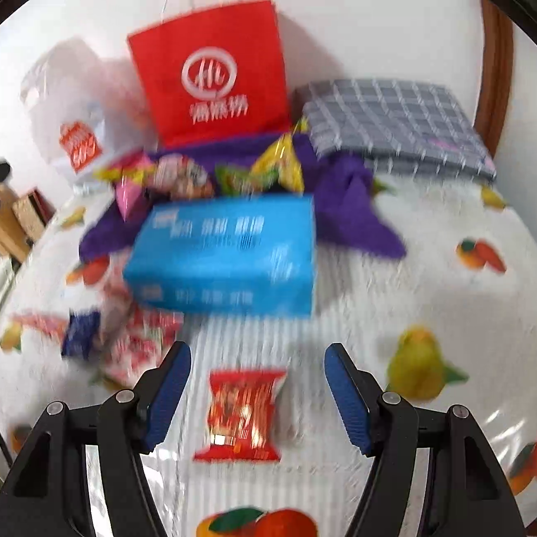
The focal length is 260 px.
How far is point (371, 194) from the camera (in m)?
0.286
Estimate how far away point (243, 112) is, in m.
0.342
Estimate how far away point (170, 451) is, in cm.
15.0
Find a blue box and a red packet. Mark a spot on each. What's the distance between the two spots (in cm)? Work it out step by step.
Blue box: at (223, 256), depth: about 17.9 cm
Red packet: at (242, 413), depth: about 14.5 cm
Offset in the image plane: about 10.2 cm
Depth offset = 17.9 - 14.5 = 3.4 cm
Distance = sqrt(offset in the image plane^2 + depth offset^2) = sqrt(10.2^2 + 3.4^2) = 10.8 cm
